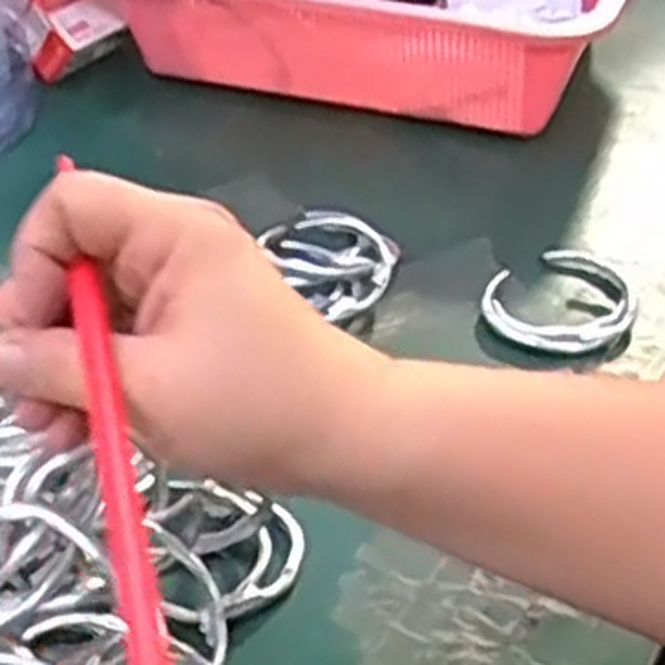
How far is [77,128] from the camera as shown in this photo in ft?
2.227

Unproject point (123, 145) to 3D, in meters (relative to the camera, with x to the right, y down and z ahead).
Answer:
(-0.118, -0.105, 0.666)

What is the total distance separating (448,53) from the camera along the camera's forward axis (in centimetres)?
61.0

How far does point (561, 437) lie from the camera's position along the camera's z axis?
0.336 metres

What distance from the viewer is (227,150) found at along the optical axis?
647 millimetres

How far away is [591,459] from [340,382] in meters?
0.074

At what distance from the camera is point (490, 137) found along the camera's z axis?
2.134 feet

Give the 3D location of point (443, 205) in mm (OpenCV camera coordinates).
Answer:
(55, -64, 598)

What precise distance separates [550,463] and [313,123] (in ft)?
1.212

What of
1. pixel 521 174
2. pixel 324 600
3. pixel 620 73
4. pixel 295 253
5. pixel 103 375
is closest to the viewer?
pixel 103 375

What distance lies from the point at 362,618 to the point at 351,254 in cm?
18.9

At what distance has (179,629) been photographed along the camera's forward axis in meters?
0.405

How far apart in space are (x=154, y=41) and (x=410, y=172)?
180 mm

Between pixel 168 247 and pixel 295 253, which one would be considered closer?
pixel 168 247

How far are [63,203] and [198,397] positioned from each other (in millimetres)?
64

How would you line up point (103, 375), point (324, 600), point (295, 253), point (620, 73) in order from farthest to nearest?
point (620, 73) > point (295, 253) > point (324, 600) > point (103, 375)

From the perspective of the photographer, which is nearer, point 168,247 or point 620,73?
point 168,247

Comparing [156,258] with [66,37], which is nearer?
[156,258]

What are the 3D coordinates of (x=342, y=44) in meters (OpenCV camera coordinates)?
(0.005, -0.152, 0.627)

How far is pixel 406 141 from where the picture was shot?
64.7cm

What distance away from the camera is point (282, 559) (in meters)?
0.427

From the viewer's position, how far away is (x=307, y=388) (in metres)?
0.319

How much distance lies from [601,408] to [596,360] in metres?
0.184
